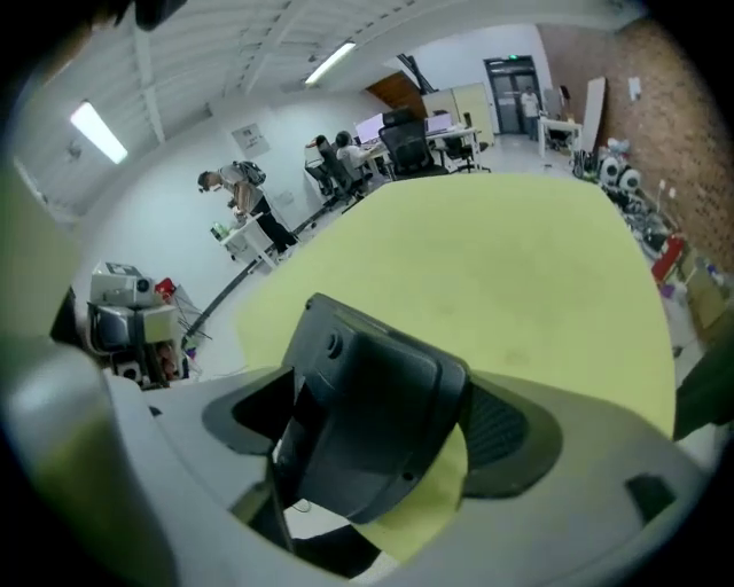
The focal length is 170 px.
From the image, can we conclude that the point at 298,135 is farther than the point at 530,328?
Yes

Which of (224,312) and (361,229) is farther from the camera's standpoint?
(224,312)

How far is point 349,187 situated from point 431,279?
253.9cm

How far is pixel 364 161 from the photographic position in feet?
7.09

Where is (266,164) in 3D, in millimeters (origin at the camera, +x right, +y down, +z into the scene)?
(-1870, -2227, 2422)

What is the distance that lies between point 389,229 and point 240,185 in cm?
222.3

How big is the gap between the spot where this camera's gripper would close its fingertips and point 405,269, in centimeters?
16.2

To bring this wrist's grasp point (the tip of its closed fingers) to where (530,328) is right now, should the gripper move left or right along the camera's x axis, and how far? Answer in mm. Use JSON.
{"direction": "right", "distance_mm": 153}

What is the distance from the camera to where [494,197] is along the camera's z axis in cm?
28.7

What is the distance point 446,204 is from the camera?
0.33m

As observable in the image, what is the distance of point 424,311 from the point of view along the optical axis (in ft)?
0.60

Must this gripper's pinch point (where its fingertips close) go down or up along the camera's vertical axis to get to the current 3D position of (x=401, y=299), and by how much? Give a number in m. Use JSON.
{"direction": "up", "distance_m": 0.040}

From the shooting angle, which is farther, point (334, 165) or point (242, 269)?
point (242, 269)

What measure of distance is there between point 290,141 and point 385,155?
209.4 centimetres

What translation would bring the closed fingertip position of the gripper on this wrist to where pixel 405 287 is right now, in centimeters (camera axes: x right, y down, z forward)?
(5.0, -5.5, 10.9)

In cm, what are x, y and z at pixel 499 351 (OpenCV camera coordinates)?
(11.1, 5.4, 12.5)

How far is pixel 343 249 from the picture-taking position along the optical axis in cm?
33.6

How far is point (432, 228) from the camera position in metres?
0.28

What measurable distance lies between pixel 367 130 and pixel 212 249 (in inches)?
131.28

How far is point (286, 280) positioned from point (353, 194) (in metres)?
2.60

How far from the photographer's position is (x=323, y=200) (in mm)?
3486

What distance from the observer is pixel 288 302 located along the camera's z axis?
0.28m

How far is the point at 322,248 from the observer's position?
372 mm

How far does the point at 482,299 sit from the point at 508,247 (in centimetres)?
10.3

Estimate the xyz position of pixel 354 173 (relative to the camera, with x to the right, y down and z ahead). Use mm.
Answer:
(-230, -1629, 2177)

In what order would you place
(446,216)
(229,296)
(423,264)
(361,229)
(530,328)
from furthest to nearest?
1. (229,296)
2. (361,229)
3. (446,216)
4. (423,264)
5. (530,328)

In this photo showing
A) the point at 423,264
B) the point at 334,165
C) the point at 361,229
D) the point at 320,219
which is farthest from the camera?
the point at 320,219
